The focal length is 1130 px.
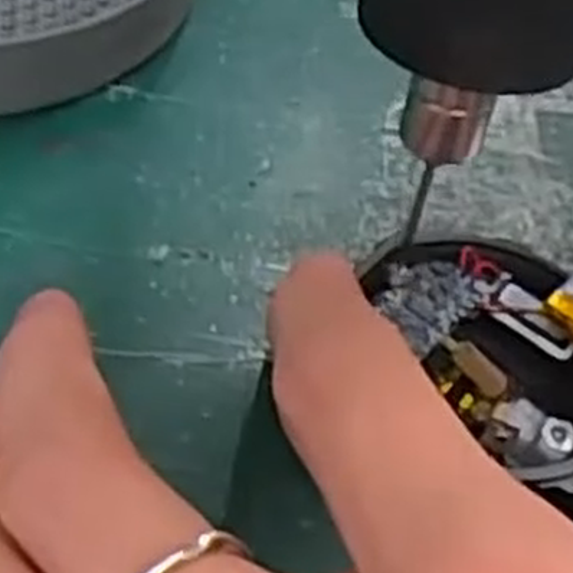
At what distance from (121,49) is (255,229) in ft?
0.16

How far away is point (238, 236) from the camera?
210 mm

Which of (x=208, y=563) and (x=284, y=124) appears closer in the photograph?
(x=208, y=563)

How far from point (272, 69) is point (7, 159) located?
63mm

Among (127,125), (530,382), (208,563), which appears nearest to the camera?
(208,563)

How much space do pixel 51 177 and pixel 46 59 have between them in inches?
0.92

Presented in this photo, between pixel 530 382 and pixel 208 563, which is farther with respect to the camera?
pixel 530 382

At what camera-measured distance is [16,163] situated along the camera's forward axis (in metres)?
0.21

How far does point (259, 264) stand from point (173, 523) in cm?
8.4

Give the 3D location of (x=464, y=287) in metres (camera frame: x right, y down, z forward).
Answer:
(0.031, 0.000, 0.202)

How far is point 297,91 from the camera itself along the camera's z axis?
0.792ft

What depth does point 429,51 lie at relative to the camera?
0.490ft

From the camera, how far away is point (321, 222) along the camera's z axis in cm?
21.7

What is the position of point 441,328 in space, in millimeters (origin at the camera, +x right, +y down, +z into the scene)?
(26, 7, 195)

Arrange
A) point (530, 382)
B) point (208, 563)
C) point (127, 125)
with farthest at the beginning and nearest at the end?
point (127, 125) → point (530, 382) → point (208, 563)

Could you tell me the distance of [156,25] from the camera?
231 millimetres

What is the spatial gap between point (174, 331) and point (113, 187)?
3.6 cm

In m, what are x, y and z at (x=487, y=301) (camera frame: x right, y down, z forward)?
(0.034, 0.002, 0.201)

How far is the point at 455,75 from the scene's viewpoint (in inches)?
5.89

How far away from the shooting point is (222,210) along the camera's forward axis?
215 mm

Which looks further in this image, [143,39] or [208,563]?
[143,39]

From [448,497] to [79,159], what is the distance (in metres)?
0.12

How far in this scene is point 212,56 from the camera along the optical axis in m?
0.24
